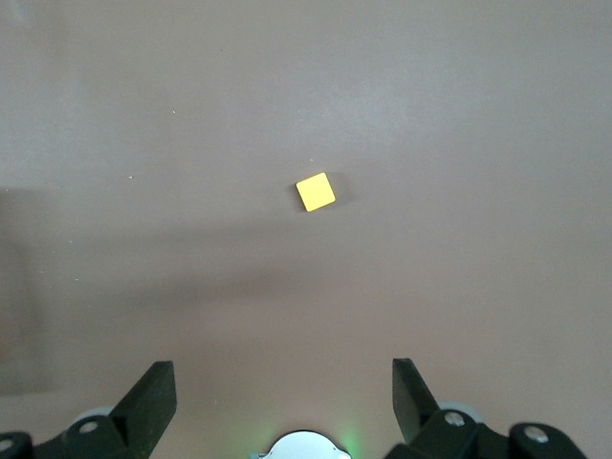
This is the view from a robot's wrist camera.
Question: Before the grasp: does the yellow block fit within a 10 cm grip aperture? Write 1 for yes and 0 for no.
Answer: 1

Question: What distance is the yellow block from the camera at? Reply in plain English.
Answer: From where the picture was taken, the yellow block is about 61.1 cm away.

